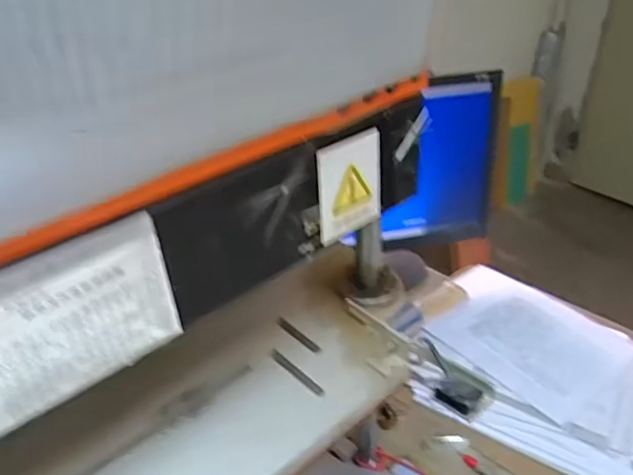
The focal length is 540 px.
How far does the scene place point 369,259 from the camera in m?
0.501

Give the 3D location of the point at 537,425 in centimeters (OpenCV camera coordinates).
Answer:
(29.9, 25.4, 73.2)

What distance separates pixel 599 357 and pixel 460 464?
0.290 m

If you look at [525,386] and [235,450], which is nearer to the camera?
[235,450]

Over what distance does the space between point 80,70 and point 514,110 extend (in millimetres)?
2841

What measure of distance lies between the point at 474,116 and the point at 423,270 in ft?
0.970

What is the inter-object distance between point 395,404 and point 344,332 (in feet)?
1.051

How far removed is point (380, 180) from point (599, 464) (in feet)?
1.837

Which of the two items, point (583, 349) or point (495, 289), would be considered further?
point (495, 289)

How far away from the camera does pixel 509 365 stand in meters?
0.811

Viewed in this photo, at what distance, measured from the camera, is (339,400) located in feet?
1.365

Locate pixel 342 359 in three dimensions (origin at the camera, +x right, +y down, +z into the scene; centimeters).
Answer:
(2.2, 10.1, 45.1)

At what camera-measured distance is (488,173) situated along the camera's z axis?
929mm

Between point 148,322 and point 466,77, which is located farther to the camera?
point 466,77

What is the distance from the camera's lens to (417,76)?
0.338 metres

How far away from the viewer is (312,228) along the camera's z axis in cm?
33.2

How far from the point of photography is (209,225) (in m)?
0.279

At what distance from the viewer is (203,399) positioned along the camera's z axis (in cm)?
42.1

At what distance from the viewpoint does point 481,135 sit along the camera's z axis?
0.905m

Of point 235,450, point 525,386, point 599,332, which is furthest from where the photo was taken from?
point 599,332

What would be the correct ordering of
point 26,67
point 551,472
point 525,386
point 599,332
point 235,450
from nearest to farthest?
point 26,67 → point 235,450 → point 551,472 → point 525,386 → point 599,332

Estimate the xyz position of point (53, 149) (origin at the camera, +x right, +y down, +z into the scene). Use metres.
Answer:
(-0.090, -0.030, 0.190)
